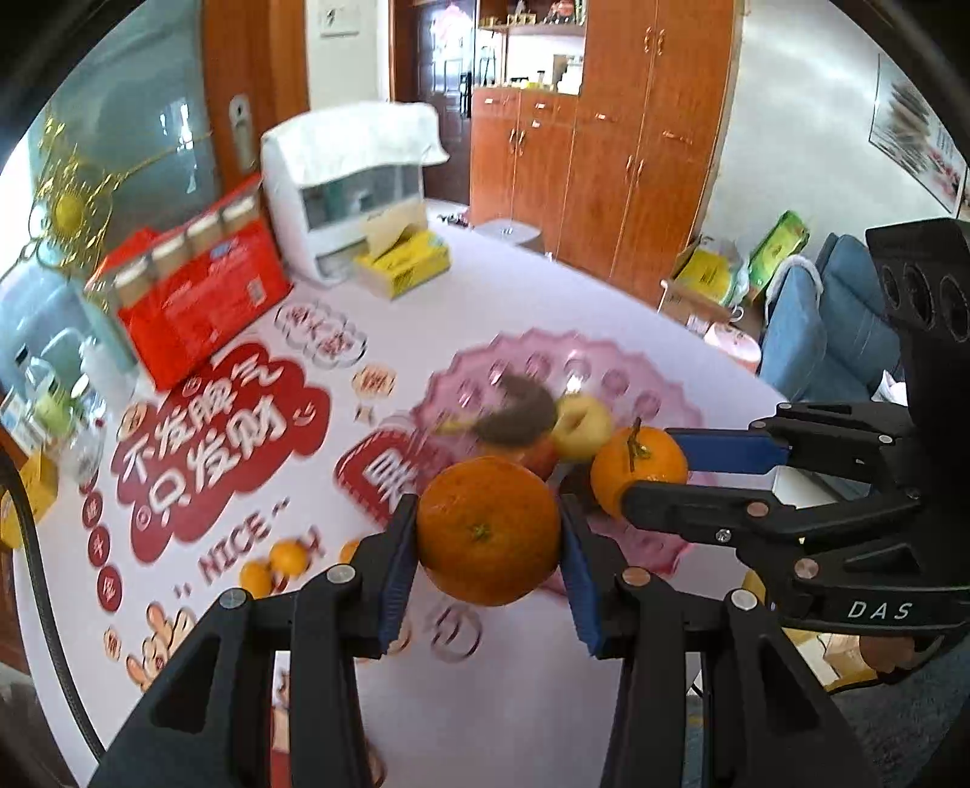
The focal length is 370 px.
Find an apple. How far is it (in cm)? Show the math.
Location: (584, 422)
Edge pixels: (577, 461), (589, 396)
Size in the image = √((589 − 577)² + (461 − 396)²) = 66 px
Actual size ≈ 6.2 cm
Distance from the camera = focal length × actual size / size in the image = 370 × 6.2 / 66 = 34.8 cm
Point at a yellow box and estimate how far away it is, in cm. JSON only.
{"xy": [419, 258], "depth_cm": 54.2}
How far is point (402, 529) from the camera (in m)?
0.096
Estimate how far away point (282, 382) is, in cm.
42.8
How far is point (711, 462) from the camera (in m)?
0.135
